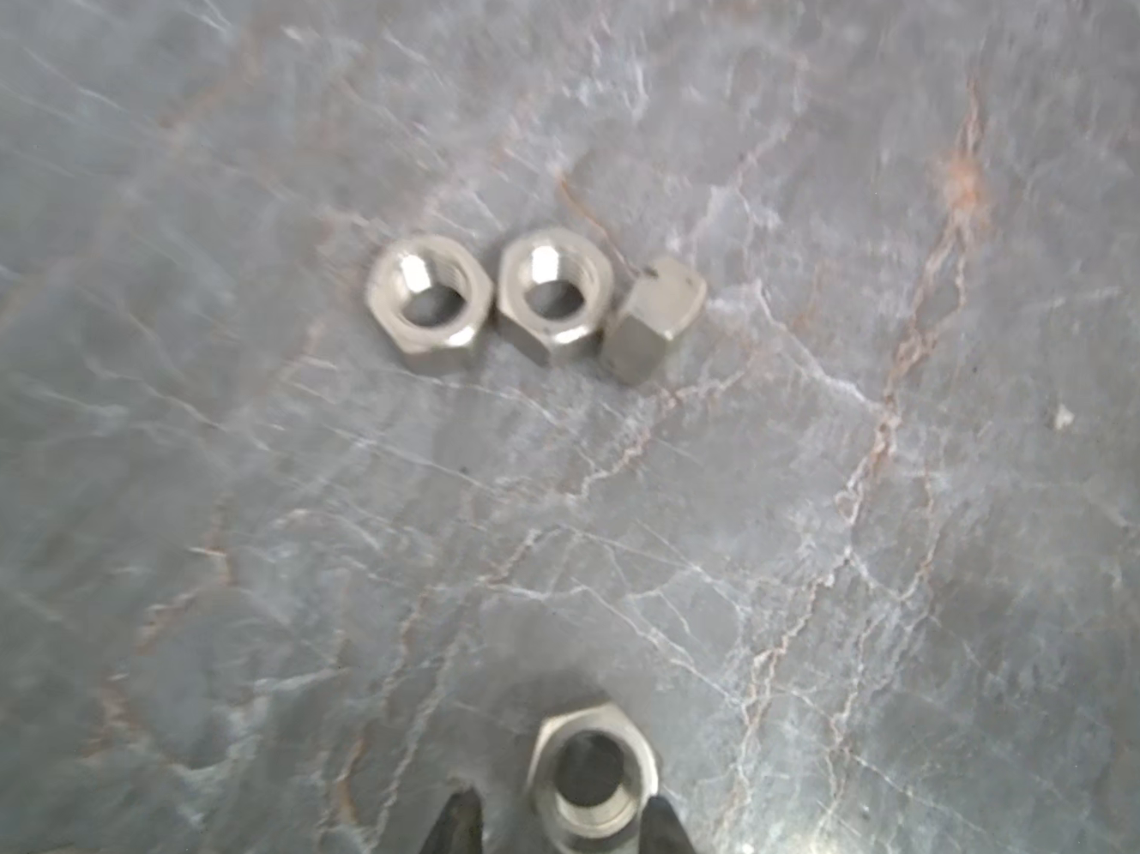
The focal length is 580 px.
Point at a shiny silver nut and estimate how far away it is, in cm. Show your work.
Position in the image: (430, 292)
Endpoints: (387, 333), (482, 268)
Apparent size = √((482 − 387)² + (333 − 268)²) = 115 px
Actual size ≈ 2.3 cm
Depth = focal length × actual size ÷ apparent size = 580 × 2.3 ÷ 115 = 11.6 cm
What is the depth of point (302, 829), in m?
0.106
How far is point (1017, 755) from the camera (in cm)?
11.9
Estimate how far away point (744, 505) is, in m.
0.123
